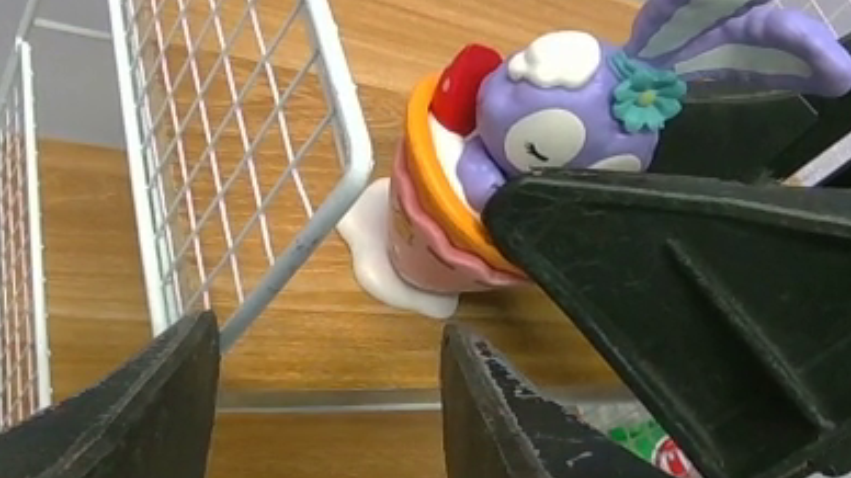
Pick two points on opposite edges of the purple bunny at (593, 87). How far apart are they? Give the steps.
Real span ≈ 5.7 cm
Edges: (477, 132), (795, 11)
Span in pixels = √((795 - 477)² + (132 - 11)²) = 340 px
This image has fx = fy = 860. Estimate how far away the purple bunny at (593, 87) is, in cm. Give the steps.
Distance from the camera = focal length · real span / span in pixels = 860 · 5.7 / 340 = 14.4 cm
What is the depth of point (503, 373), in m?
0.115
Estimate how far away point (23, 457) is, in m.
0.086
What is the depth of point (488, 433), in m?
0.095
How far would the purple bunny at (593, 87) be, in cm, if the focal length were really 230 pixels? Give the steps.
Distance from the camera = focal length · real span / span in pixels = 230 · 5.7 / 340 = 3.9 cm
